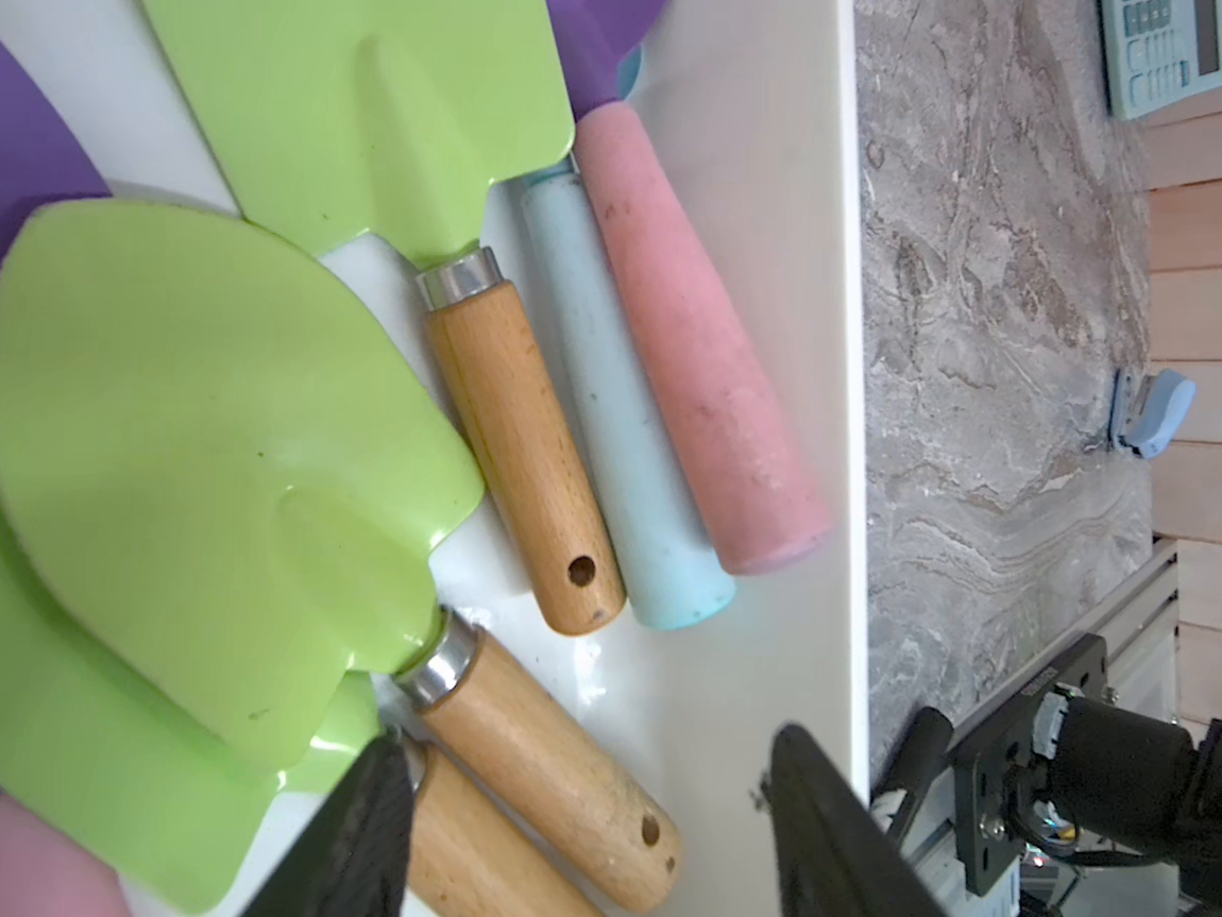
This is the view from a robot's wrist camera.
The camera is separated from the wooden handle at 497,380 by 0.16 metres.
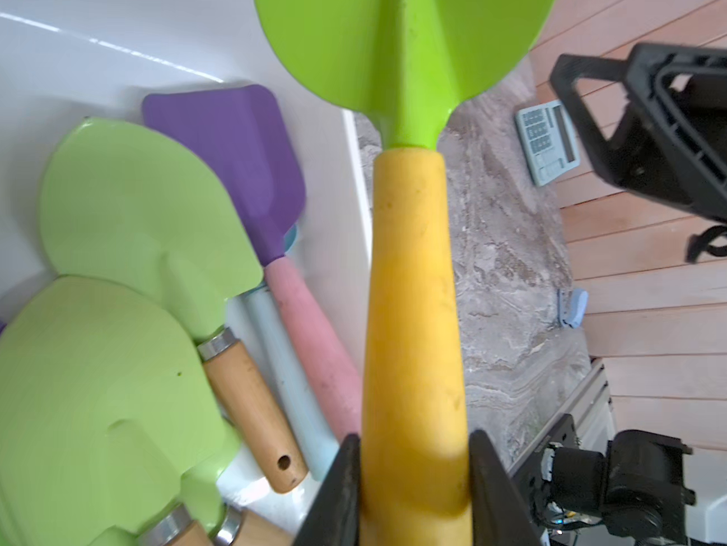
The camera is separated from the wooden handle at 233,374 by 0.19 metres.
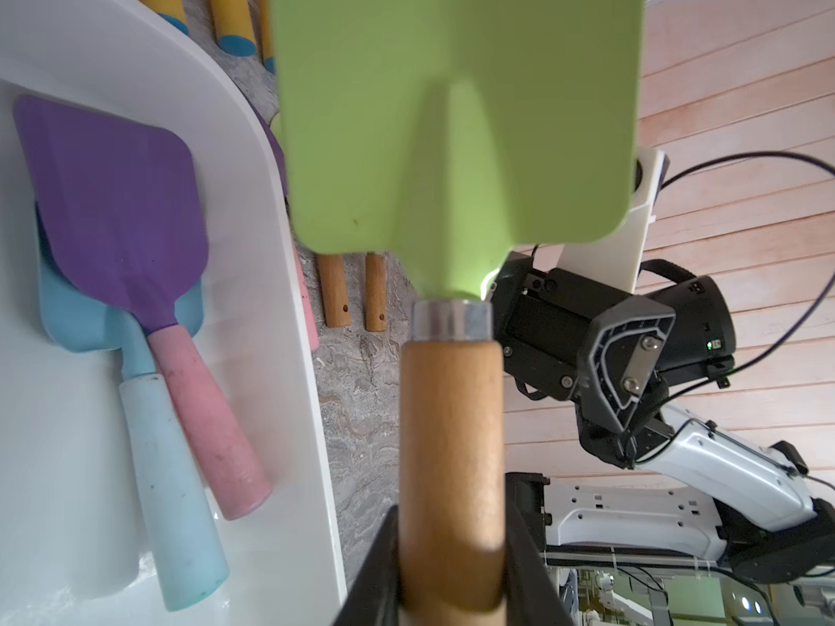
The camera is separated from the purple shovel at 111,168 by 0.17 metres.
